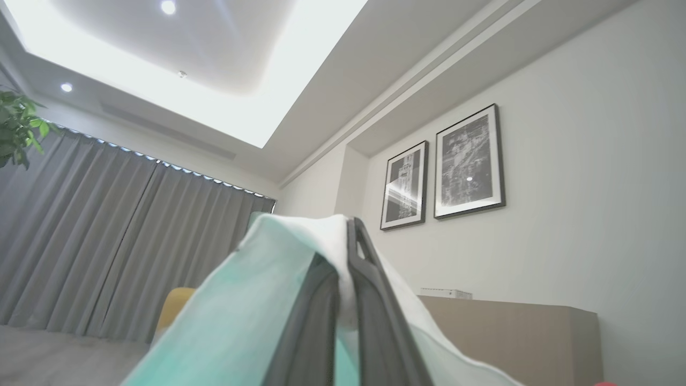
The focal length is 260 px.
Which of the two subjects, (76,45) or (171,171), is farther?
(171,171)

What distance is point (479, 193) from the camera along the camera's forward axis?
1364 millimetres

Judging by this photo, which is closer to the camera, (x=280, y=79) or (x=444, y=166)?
(x=444, y=166)

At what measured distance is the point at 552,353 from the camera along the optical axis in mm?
722

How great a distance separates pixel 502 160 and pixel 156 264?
3.516 metres

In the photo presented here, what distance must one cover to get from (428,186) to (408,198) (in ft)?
0.529

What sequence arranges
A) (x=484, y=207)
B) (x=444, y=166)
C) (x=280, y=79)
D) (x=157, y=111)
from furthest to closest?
(x=157, y=111)
(x=280, y=79)
(x=444, y=166)
(x=484, y=207)

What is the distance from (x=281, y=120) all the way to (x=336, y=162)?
71.6 centimetres

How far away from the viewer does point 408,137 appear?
2090mm

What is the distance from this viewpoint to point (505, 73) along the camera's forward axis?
4.832ft

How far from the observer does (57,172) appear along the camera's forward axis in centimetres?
265.4

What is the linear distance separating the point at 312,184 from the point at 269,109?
2.805ft

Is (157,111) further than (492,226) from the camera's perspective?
Yes

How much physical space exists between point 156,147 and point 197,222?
1.055 metres

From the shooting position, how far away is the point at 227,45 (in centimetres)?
198.6

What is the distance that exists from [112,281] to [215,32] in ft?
8.936

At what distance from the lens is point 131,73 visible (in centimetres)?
238.6

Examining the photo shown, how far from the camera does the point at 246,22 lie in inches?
70.86

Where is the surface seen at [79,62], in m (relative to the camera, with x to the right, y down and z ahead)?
(-2.464, -1.328, 2.293)

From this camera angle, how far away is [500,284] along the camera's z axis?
1.157m

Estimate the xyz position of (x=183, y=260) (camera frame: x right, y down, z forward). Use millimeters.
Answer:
(-1928, 674, 3119)

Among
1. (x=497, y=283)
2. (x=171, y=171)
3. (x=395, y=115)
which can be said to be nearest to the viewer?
(x=497, y=283)

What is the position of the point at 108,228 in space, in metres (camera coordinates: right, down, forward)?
(-2.583, 0.262, 2.796)
